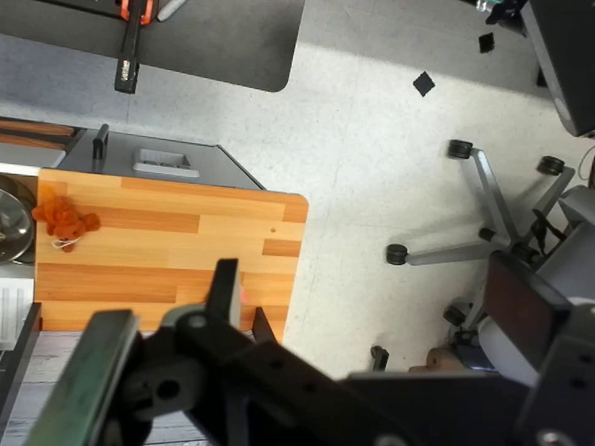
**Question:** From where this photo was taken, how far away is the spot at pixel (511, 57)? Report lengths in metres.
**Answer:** ~1.378 metres

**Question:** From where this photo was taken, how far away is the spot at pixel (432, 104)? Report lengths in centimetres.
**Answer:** ~135.0 centimetres

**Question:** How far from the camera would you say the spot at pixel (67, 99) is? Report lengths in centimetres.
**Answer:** ~105.4 centimetres

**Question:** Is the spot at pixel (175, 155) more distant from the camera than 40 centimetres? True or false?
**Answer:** true

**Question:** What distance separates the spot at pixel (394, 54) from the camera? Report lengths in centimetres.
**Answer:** ~126.2 centimetres

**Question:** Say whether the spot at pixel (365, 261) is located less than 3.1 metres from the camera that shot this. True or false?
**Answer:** true

